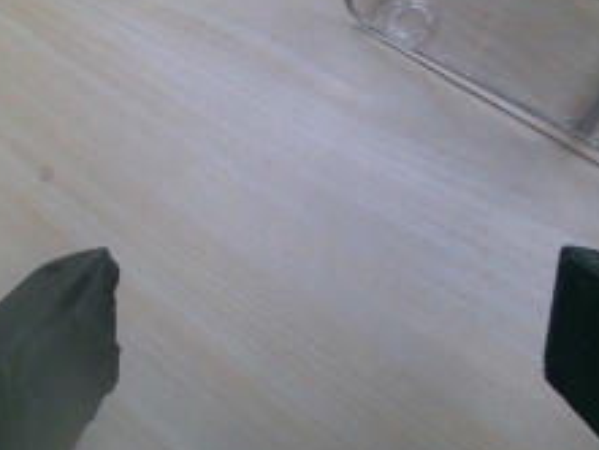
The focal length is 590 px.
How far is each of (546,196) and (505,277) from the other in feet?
0.087

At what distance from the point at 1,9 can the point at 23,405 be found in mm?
204

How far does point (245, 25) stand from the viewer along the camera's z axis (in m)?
0.201

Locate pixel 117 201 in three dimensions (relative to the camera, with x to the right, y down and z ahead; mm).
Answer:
(-60, -8, 194)

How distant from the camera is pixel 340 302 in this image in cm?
17.4

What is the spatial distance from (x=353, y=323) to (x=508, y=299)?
4.4 centimetres

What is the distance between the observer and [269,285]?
178 mm

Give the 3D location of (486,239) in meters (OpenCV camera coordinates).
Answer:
(0.054, 0.004, 0.171)

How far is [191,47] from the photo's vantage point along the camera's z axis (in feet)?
0.666

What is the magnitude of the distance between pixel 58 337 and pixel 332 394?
0.351 ft

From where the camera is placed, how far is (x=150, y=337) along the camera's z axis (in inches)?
7.13

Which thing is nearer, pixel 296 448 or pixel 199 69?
pixel 296 448

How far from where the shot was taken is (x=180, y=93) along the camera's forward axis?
19.9 cm

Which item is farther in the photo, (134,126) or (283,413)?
(134,126)

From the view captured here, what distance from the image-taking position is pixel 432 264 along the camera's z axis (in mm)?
172

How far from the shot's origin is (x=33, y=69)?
213 mm
